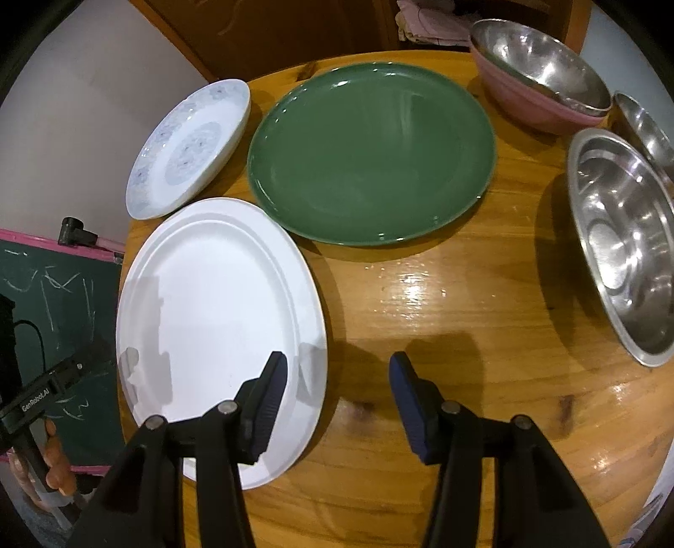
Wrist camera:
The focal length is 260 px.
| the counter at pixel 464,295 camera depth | 138 mm. |
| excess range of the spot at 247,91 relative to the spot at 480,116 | 51 mm. |
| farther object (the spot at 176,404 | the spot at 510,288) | The spot at 176,404. |
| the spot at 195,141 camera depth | 221 mm. |
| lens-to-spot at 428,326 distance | 141 mm. |
